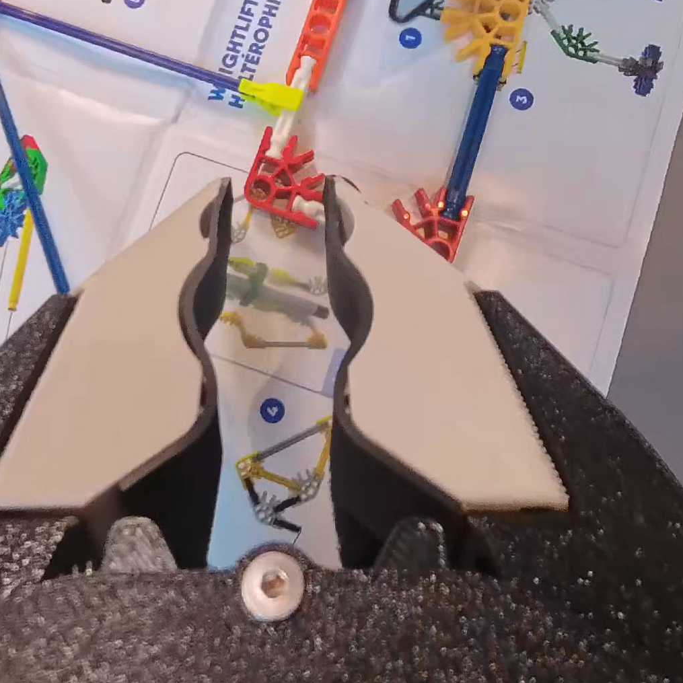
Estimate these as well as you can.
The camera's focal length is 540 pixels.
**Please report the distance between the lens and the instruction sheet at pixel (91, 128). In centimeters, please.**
15.3

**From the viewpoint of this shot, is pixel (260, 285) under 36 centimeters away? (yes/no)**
yes

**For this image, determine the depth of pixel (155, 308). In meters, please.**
0.090

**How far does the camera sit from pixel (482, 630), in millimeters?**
56

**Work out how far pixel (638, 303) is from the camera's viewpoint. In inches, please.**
6.4

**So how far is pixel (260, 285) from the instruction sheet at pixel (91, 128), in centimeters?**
7.3

